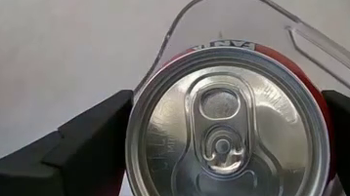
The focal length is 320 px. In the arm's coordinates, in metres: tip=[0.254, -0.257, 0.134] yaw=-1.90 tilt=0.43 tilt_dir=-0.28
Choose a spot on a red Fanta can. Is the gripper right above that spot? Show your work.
Red Fanta can: at (226, 137)
Going straight down, the gripper lands at: (232, 106)
Offset right in the picture ≈ -0.004 m
Offset up in the picture ≈ -0.007 m
Picture right, in the arm's axes = (cos(yaw), sin(yaw)) = (cos(-1.90), sin(-1.90)) = (-0.323, -0.946)
Picture up, in the arm's axes = (-sin(yaw), cos(yaw)) = (0.946, -0.323)
Move = offset right × picture right + offset up × picture up = -0.004 × (-0.323, -0.946) + (-0.007) × (0.946, -0.323) = (-0.005, 0.006) m
Target = tip + move = (0.254, -0.257) + (-0.005, 0.006) = (0.249, -0.251) m
Distance to move = √((-0.005)² + 0.006²) = 0.008 m
Lined up (within 0.02 m)? 0.008 < 0.02, so yes
